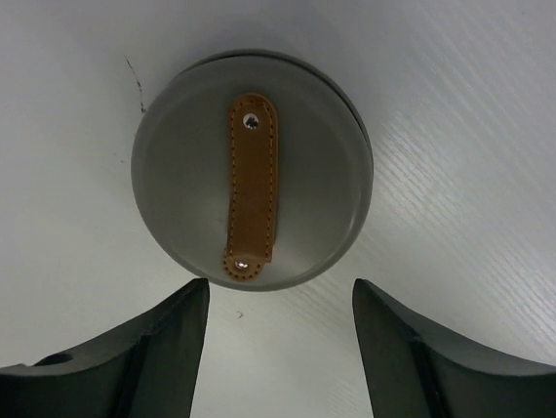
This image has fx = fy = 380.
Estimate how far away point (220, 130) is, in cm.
15.0
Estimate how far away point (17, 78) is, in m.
0.169
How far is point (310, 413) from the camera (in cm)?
25.9
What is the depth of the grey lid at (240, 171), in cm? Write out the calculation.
Actual span ≈ 10.3 cm
Edges: (132, 171), (372, 171)
Apparent span = 372 - 132 = 240 px
Distance from the camera = focal length * actual span / apparent span = 380 * 10.3 / 240 = 16.3 cm
